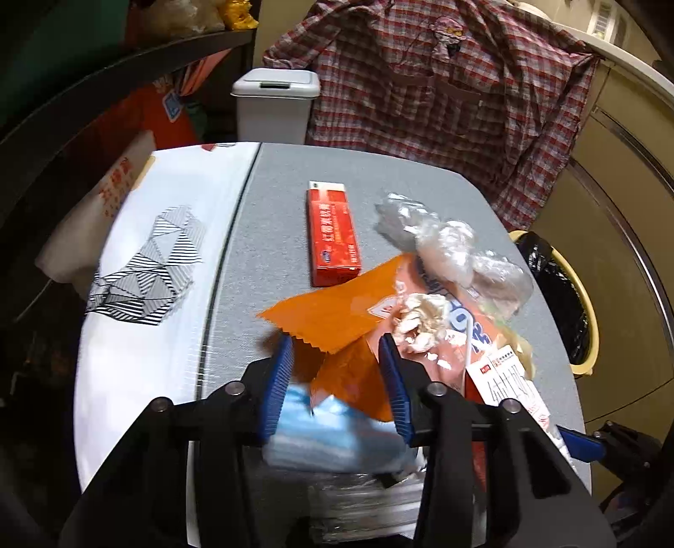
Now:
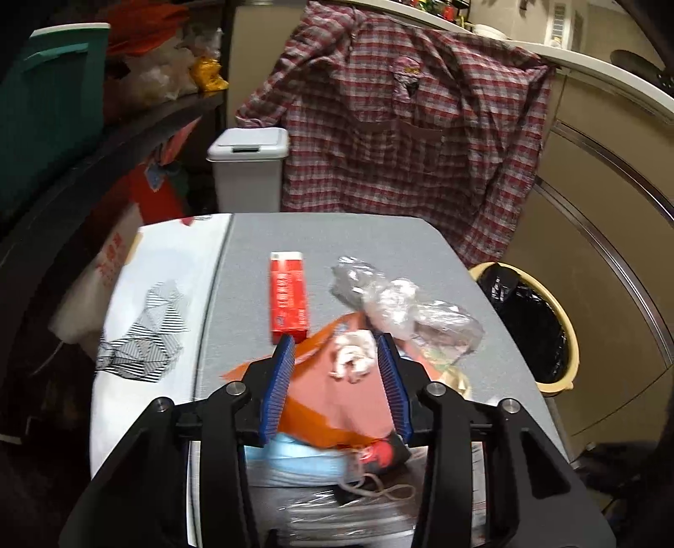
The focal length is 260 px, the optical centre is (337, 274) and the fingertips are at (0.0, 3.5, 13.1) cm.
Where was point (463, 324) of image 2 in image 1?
[518, 275]
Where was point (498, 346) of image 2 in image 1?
[538, 315]
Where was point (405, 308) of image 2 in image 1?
[466, 249]
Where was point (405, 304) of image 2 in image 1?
[467, 244]
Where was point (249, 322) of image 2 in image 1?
[281, 256]
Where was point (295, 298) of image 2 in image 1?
[341, 232]
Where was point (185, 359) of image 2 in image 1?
[196, 297]
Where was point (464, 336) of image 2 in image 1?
[517, 290]
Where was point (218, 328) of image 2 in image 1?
[240, 261]
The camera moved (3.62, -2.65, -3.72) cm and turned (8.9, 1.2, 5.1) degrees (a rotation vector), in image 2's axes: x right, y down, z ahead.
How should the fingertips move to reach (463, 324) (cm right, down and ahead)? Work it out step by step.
Same point in image 1: (518, 275)
Lens distortion: too large to triangulate
Depth by eye ≈ 24.0 cm
Right of the camera ≈ 13.0 cm
Down from the camera ≈ 5.1 cm
From the fingertips = (right, down, depth) - fingertips = (13.0, 5.1, 24.0) - (0.0, 3.5, 13.1) = (13.0, 1.6, 10.9) cm
Between the fingers? no
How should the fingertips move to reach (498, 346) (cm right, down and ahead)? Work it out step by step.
Same point in image 1: (538, 315)
Lens distortion: too large to triangulate
Depth by eye ≈ 26.9 cm
Right of the camera ≈ 20.1 cm
Down from the camera ≈ 9.0 cm
From the fingertips = (right, down, depth) - fingertips = (20.1, 9.0, 26.9) - (0.0, 3.5, 13.1) = (20.1, 5.5, 13.8) cm
Between the fingers? no
